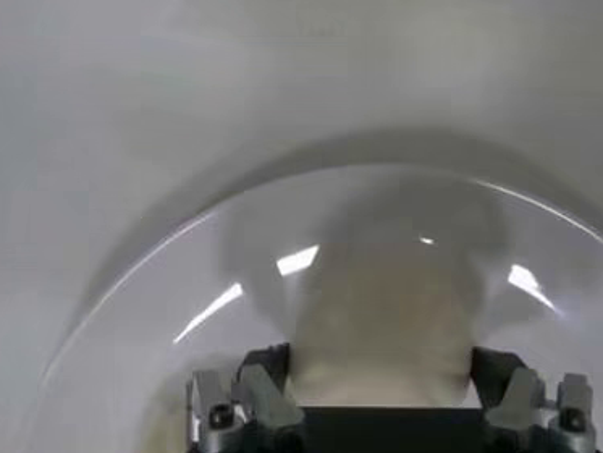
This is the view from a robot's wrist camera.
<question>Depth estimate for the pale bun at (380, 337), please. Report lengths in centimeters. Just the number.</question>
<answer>23.7</answer>
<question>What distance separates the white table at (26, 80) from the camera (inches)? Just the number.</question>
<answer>10.6</answer>
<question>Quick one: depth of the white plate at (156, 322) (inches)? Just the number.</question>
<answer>9.3</answer>
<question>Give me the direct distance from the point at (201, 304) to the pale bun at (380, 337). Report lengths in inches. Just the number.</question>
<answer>3.2</answer>
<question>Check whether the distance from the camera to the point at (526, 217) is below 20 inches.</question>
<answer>Yes.</answer>
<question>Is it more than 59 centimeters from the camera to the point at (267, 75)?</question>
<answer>No.</answer>
